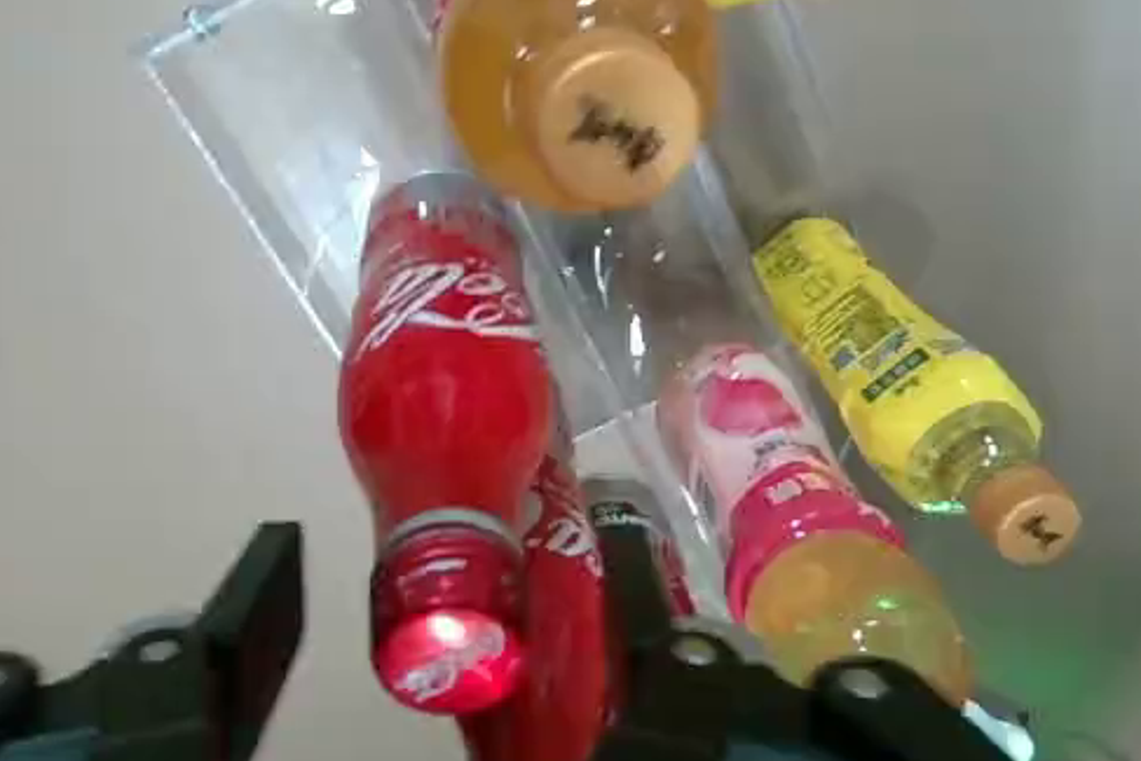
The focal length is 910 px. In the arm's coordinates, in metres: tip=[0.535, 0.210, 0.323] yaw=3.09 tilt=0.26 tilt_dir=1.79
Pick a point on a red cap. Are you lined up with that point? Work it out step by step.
Red cap: at (446, 586)
Going straight down, the gripper lands at: (457, 565)
Error right in the image: about -0.002 m
Error up in the image: about -0.001 m
Image right, in the arm's axes = (cos(yaw), sin(yaw)) = (cos(3.09), sin(3.09)) = (-0.999, 0.052)
Image up, in the arm's axes = (-sin(yaw), cos(yaw)) = (-0.052, -0.999)
Move = error right * image right + error up * image up = -0.002 * (-0.999, 0.052) + (-0.001) * (-0.052, -0.999) = (0.002, 0.001) m
Goal = tip + move = (0.535, 0.210) + (0.002, 0.001) = (0.537, 0.211) m
Length of the move = sqrt(0.002^2 + 0.001^2) = 0.002 m
Lined up (within 0.02 m)? 0.002 < 0.02, so yes
